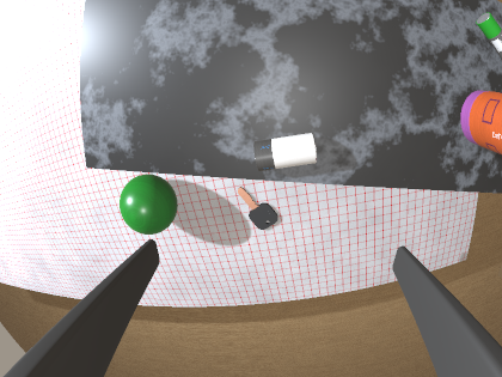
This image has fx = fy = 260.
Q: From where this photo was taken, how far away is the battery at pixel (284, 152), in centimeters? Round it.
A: 21cm
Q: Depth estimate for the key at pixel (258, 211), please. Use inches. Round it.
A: 10in
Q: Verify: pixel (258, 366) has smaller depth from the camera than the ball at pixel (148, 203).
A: no
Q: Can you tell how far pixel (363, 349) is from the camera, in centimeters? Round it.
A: 142cm
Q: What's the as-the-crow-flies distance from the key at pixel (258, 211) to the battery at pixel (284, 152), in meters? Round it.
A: 0.07m
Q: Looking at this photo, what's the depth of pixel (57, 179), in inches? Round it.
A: 11in
